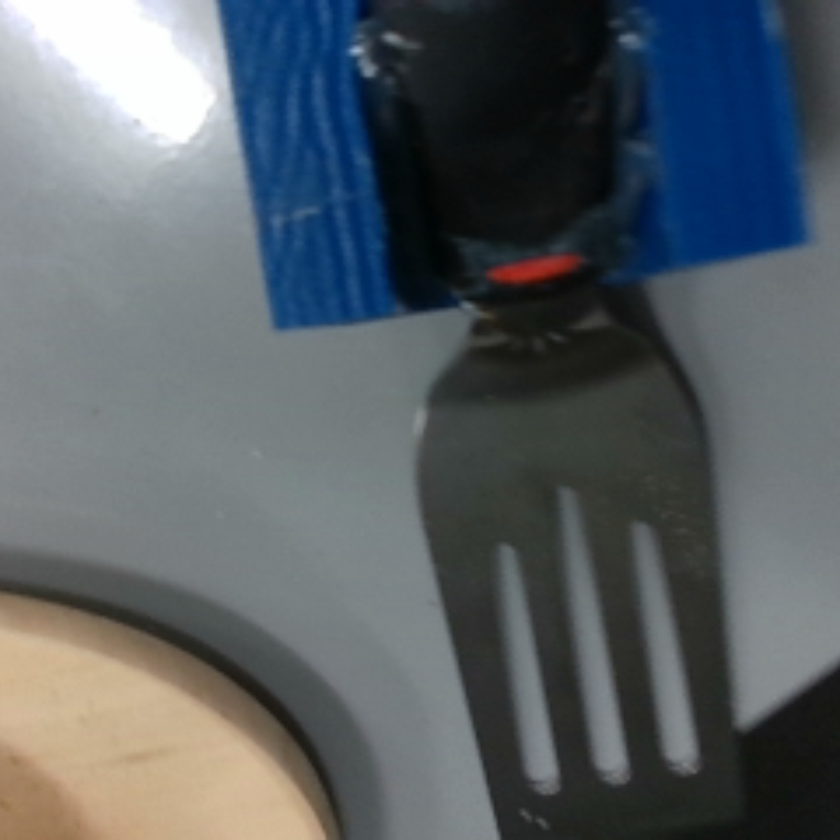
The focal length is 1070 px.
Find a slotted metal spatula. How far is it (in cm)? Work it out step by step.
Location: (568, 491)
Opposite edges: (426, 429), (686, 394)
Apparent size = √((686 − 426)² + (429 − 394)²) = 262 px
True size ≈ 3.7 cm
Depth = focal length × true size / apparent size = 1070 × 3.7 / 262 = 15.1 cm
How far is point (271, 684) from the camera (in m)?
0.176
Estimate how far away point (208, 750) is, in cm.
15.9
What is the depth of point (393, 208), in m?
0.104
